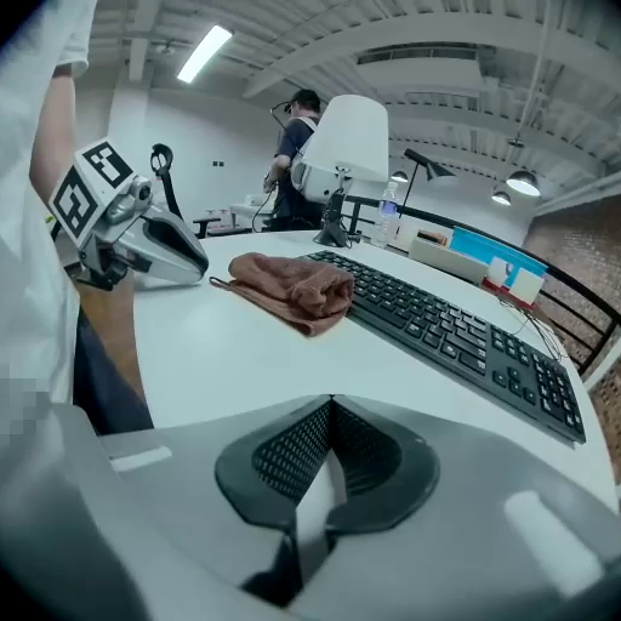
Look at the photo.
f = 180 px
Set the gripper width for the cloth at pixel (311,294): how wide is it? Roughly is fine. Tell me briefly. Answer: 0.07 m or so.
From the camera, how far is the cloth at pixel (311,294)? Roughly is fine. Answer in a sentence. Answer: It's roughly 0.17 m from the lens.
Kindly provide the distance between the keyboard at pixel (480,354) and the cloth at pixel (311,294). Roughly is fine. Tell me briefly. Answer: Best guess: 0.18 m.
